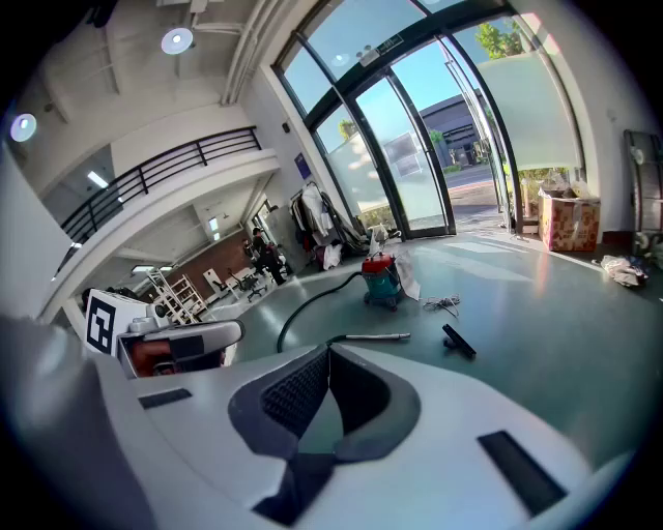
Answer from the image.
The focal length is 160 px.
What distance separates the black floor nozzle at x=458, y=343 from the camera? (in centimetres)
~71.4cm
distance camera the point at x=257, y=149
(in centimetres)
~290.5cm
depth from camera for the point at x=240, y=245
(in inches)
~262.5in
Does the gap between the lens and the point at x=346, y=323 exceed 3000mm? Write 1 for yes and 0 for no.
0
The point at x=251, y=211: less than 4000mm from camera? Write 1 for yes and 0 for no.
0
